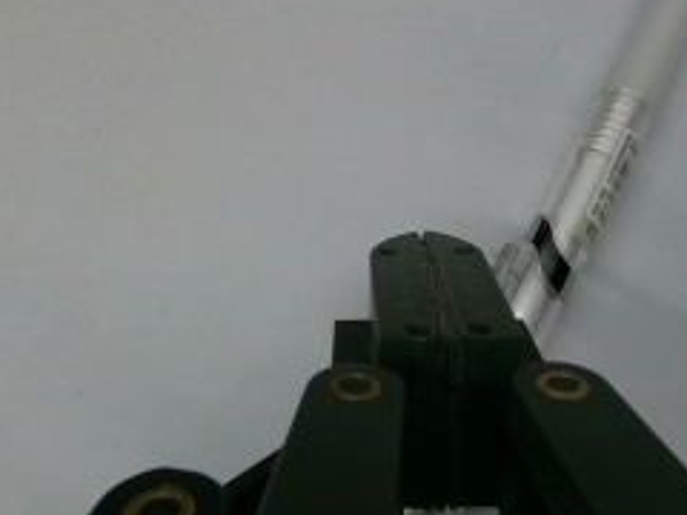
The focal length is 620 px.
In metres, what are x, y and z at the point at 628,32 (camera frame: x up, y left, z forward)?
(0.048, -0.061, 0.130)

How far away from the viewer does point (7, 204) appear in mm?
143

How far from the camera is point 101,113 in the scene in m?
0.147

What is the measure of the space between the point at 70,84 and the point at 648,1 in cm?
13.3

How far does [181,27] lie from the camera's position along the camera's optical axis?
0.152 m

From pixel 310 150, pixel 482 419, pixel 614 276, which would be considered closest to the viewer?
pixel 482 419

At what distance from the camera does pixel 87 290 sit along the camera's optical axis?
0.132m

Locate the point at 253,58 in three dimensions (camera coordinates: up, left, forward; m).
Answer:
(0.047, 0.021, 0.145)

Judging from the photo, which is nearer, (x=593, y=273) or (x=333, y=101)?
(x=593, y=273)

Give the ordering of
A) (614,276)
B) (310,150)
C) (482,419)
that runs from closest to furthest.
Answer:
(482,419), (614,276), (310,150)

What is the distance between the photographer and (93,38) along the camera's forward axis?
0.155 metres

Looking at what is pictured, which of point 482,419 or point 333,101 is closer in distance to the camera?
point 482,419

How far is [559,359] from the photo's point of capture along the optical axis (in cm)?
11.0

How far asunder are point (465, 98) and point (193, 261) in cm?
6.7

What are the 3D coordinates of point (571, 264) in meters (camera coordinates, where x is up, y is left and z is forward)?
(-0.001, -0.040, 0.109)

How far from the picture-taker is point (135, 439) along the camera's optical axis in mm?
119

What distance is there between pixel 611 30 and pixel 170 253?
0.106m

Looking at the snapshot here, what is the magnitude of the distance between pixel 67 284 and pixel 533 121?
0.339ft

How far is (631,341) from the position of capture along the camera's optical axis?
109 mm

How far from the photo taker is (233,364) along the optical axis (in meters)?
0.120

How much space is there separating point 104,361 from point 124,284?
1.6cm

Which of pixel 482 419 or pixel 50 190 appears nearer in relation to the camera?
pixel 482 419

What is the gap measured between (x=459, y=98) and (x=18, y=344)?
0.105 meters
